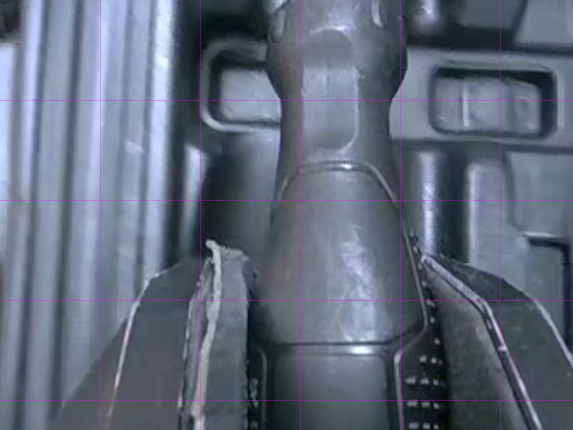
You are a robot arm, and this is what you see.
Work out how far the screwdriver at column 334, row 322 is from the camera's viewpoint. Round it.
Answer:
around 7 centimeters
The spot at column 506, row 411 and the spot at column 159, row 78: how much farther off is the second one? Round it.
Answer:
around 5 centimeters
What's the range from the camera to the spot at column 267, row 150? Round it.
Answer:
around 12 centimeters
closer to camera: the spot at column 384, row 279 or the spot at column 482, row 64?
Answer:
the spot at column 384, row 279
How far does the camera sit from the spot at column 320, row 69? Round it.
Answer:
around 9 centimeters
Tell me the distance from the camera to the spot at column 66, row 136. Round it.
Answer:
around 11 centimeters
